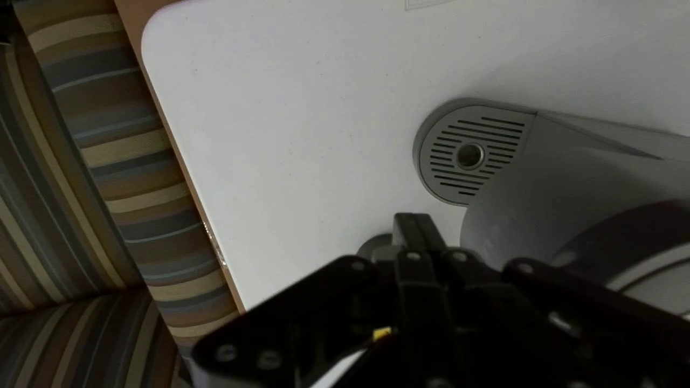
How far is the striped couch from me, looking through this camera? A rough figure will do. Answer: approx. 0.78 m
